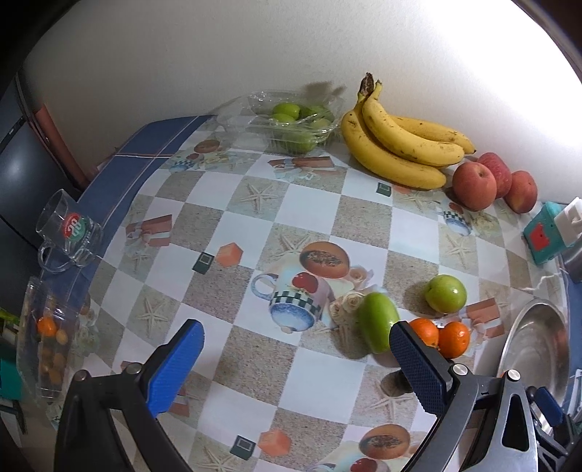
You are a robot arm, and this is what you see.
[request] is the camera less than 10 cm away from the spot at pixel (x=428, y=123)
A. No B. Yes
[reply] A. No
[request] Depth estimate for the spot at pixel (x=347, y=294), please.
A. 10 cm B. 97 cm C. 22 cm D. 46 cm
[reply] C. 22 cm
[request] How distant is the spot at pixel (x=428, y=123) from the spot at pixel (x=455, y=272)?
A. 15 cm B. 33 cm C. 22 cm
[reply] C. 22 cm
[request] I need to know: is the spot at pixel (x=389, y=125) over 20 cm from the camera?
A. Yes B. No
[reply] A. Yes
[request] Tell me the distance from the viewpoint to the spot at pixel (x=455, y=272).
A. 46 cm B. 21 cm
[reply] B. 21 cm
[request] What distance separates the spot at pixel (x=267, y=410) from the spot at pixel (x=323, y=145)?
A. 76 cm B. 36 cm
[reply] B. 36 cm
[request] Work out how far the spot at pixel (x=347, y=294) is from the spot at pixel (x=389, y=125).
A. 11 cm B. 22 cm
[reply] B. 22 cm
